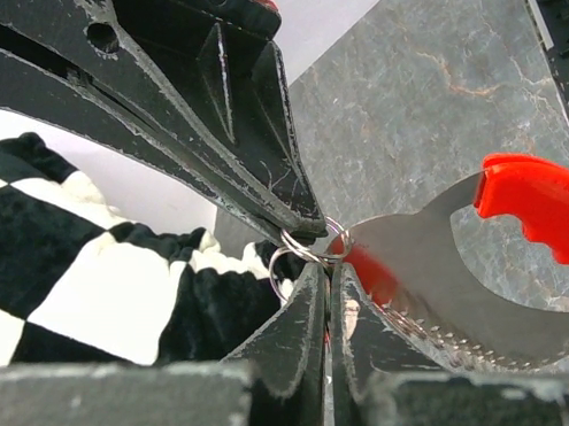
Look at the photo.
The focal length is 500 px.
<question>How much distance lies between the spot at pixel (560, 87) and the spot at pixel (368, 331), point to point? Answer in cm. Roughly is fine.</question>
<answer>My estimate is 48 centimetres.</answer>
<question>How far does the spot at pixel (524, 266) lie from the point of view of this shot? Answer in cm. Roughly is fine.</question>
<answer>43 centimetres, roughly.</answer>
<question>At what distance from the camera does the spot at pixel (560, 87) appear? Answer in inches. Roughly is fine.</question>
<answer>Looks like 18 inches.</answer>
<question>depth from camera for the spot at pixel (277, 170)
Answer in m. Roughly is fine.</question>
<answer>The camera is 0.16 metres from the spot at pixel (277, 170).</answer>
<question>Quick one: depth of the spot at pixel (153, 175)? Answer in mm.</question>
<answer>Maybe 1044 millimetres.</answer>
